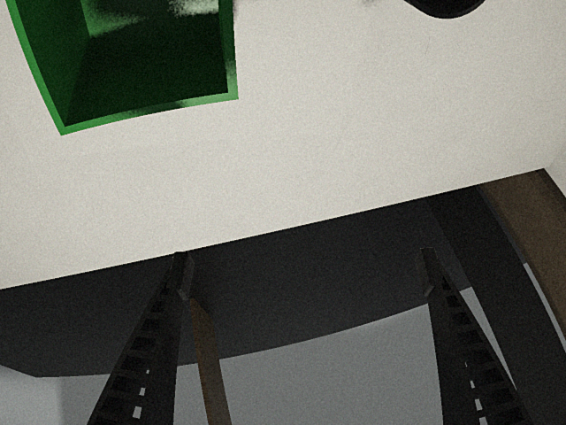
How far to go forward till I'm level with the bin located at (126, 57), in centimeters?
13.2 centimeters
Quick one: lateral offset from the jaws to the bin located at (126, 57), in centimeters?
left by 12.0 centimeters
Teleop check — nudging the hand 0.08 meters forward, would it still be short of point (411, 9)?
yep
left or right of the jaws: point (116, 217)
left
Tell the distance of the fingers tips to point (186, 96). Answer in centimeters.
10.0 centimeters
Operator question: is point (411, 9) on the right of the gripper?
yep
